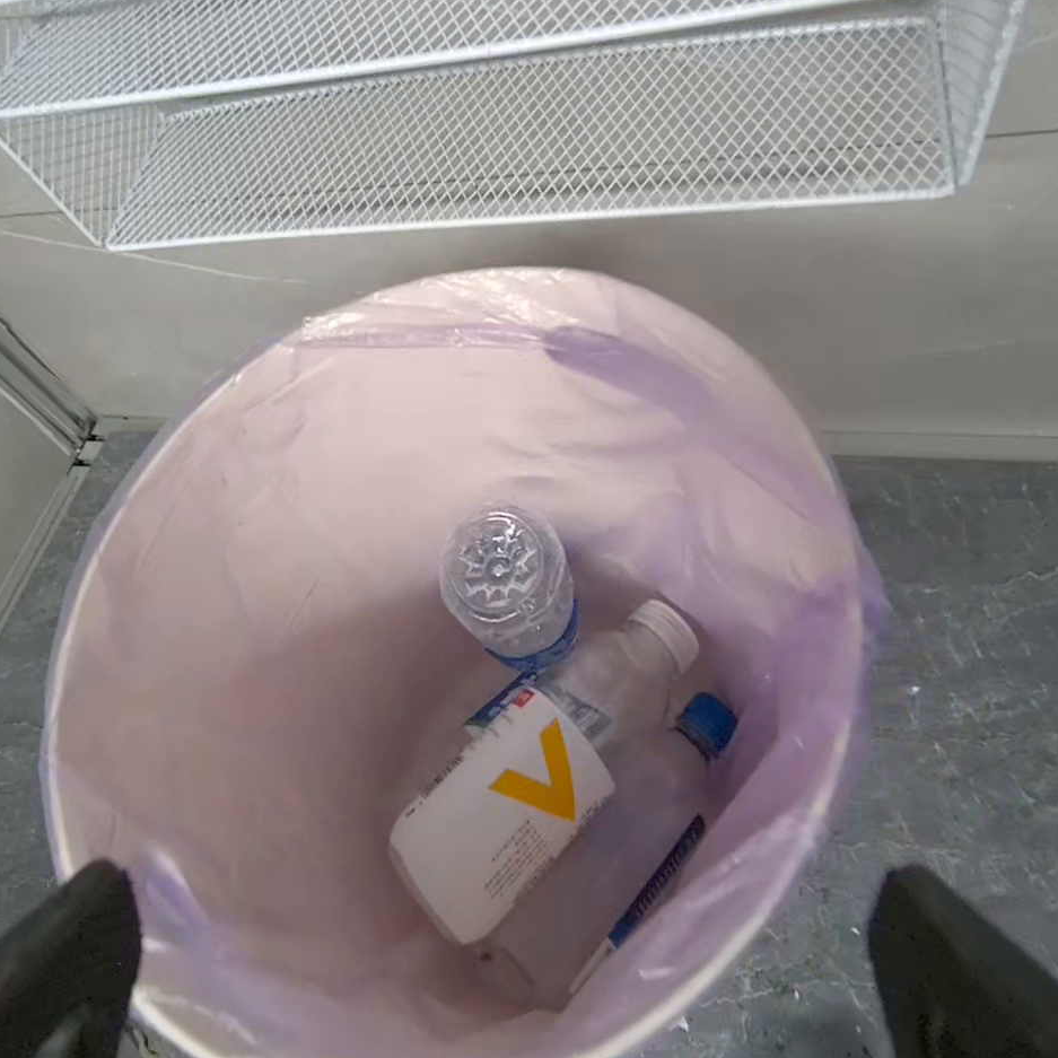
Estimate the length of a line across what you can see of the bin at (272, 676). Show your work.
True span ≈ 25.8 cm
Opposite edges: (218, 387), (688, 1005)
Span in pixels = √((688 - 218)² + (1005 - 387)²) = 776 px
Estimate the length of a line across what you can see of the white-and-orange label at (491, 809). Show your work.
True span ≈ 6.3 cm
Opposite edges: (447, 767), (548, 864)
Span in pixels = √((548 - 447)² + (864 - 767)²) = 140 px
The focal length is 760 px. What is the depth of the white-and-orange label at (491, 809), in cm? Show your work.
Distance from the camera = focal length · true span / span in pixels = 760 · 6.3 / 140 = 34.2 cm
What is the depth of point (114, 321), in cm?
68.4
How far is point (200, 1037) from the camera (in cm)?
18.8
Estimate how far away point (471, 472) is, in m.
0.398
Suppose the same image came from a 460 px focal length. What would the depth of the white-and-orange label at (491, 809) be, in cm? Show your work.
Distance from the camera = focal length · true span / span in pixels = 460 · 6.3 / 140 = 20.7 cm
